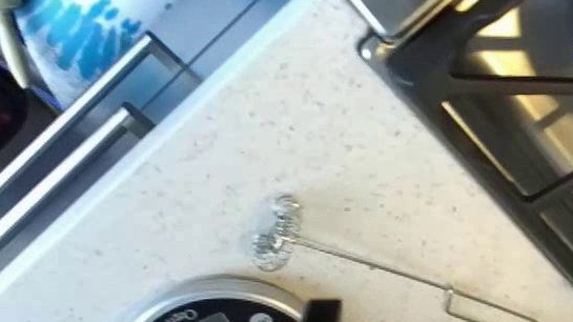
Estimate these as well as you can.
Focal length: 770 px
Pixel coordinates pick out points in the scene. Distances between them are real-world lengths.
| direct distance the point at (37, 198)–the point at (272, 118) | 0.215 meters |
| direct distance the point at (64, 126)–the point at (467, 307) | 0.388 meters |
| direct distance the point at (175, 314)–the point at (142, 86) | 0.248 meters |
